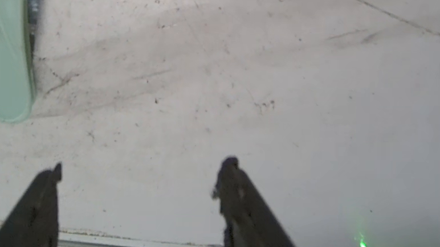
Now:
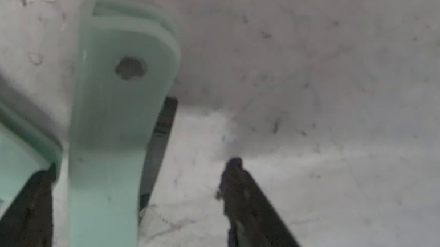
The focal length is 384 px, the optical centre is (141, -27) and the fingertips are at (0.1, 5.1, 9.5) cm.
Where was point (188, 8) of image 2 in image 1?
out of view
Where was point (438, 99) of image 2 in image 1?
out of view
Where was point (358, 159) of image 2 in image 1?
[188, 9]
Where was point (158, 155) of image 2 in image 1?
[38, 1]
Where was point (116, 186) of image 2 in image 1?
[3, 20]
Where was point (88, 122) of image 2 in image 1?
out of view
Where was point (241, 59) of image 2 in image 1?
out of view
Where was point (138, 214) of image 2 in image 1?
[27, 55]
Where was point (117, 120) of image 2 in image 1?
out of view
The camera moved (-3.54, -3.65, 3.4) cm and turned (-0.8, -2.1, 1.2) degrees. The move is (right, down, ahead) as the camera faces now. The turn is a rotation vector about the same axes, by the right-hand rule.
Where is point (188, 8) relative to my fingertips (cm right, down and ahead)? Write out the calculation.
Match in image 1: out of view, so can't triangulate
Estimated depth: about 8.3 cm
Right of the camera = (x - centre x) * depth / focal length = (188 - 141) * 8.3 / 384 = 1.0 cm
Down from the camera = (y - centre y) * depth / focal length = (8 - (-27)) * 8.3 / 384 = 0.8 cm
From the fingertips = (right, down, depth) - fingertips = (1.0, 0.8, 8.3) - (0.1, 5.1, 9.5) = (0.9, -4.3, -1.2) cm
Would the fingertips close on that exact spot? no
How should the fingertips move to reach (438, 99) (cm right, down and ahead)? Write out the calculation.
Match in image 1: out of view, so can't triangulate
Estimated depth: about 9.0 cm
Right of the camera: about 7.0 cm
Down from the camera: about 2.8 cm
From the fingertips = (right, down, depth) - fingertips = (7.0, 2.8, 9.0) - (0.1, 5.1, 9.5) = (6.9, -2.3, -0.5) cm
Would the fingertips close on that exact spot? no
